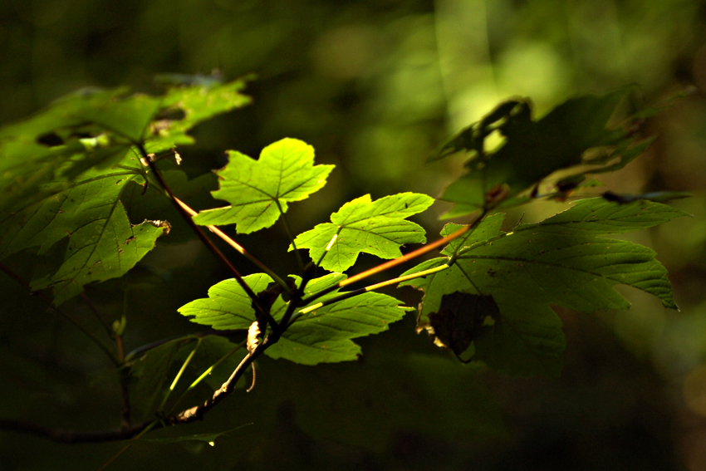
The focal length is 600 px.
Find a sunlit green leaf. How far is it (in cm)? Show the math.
Pixel: (335, 325)
Opposite edges: (265, 351), (399, 301)
Apparent span = √((399 − 265)² + (351 − 301)²) = 143 px
True span ≈ 6.1 cm
Distance from the camera = focal length × true span / apparent span = 600 × 6.1 / 143 = 25.6 cm
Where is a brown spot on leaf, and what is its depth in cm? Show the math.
Pixel: (460, 321)
Opposite edges: (417, 332), (497, 304)
Apparent span = √((497 − 417)² + (332 − 304)²) = 85 px
True span ≈ 3.6 cm
Distance from the camera = focal length × true span / apparent span = 600 × 3.6 / 85 = 25.4 cm
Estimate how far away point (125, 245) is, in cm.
24.5
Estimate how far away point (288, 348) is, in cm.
25.9
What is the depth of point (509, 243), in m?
0.238
